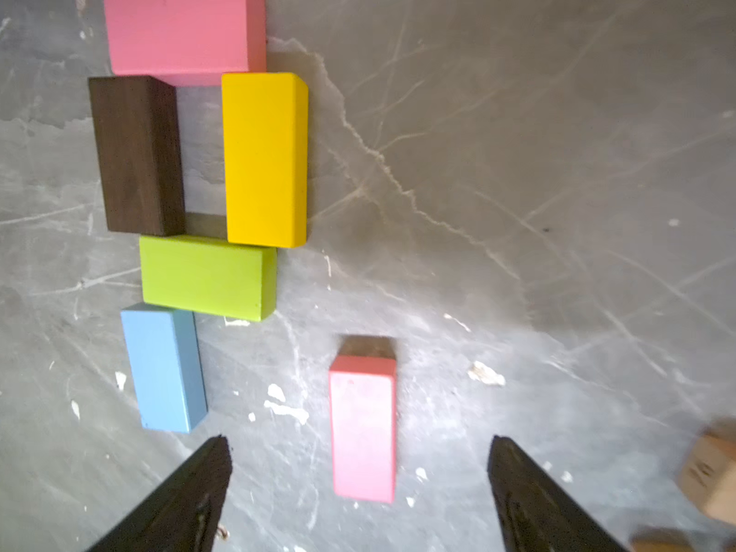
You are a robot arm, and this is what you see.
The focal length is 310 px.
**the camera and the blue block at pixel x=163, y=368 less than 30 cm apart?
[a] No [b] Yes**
[b] Yes

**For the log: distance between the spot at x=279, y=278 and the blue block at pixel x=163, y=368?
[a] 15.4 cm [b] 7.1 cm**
[b] 7.1 cm

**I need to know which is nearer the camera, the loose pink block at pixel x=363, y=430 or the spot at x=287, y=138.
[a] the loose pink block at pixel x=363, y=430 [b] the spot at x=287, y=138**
[b] the spot at x=287, y=138

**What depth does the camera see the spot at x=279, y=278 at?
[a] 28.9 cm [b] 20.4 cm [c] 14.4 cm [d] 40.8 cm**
[c] 14.4 cm

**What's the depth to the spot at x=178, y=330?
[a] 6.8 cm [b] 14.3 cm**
[b] 14.3 cm

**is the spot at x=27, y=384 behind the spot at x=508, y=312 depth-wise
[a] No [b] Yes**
[b] Yes

